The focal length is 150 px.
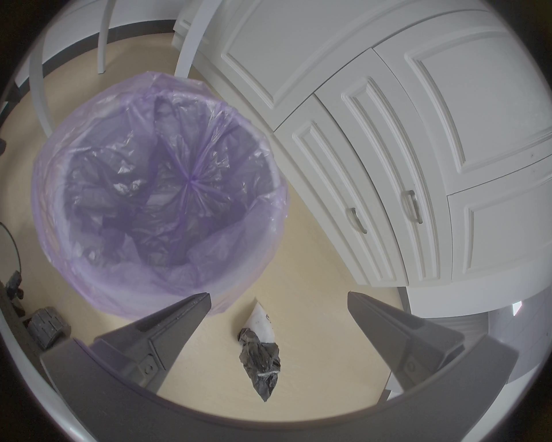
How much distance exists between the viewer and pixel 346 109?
0.286 metres

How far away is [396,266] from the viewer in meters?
0.471

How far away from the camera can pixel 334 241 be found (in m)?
0.608

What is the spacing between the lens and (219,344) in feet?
0.923

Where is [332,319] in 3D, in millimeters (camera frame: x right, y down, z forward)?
(231, 400, 524)

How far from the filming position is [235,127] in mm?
167

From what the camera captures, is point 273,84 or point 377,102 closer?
point 377,102

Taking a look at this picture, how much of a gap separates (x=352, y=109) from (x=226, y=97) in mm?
451

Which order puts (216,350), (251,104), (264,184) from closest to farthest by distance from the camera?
1. (264,184)
2. (216,350)
3. (251,104)

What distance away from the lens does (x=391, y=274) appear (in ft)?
1.666

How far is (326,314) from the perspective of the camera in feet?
1.676

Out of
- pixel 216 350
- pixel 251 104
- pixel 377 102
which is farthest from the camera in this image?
pixel 251 104

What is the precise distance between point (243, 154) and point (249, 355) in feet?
1.117

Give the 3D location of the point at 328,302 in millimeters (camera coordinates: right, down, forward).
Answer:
(210, 322, 531)

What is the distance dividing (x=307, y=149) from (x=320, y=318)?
0.590 meters

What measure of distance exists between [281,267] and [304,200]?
0.271 metres

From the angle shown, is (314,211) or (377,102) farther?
(314,211)

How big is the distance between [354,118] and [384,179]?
17.7 centimetres

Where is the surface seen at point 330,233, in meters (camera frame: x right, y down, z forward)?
(0.223, 0.047, 0.591)

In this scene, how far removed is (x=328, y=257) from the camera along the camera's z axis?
58.9 cm

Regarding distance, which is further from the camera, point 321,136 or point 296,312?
point 296,312

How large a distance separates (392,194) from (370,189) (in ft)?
0.204

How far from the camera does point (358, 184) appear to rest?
0.395m
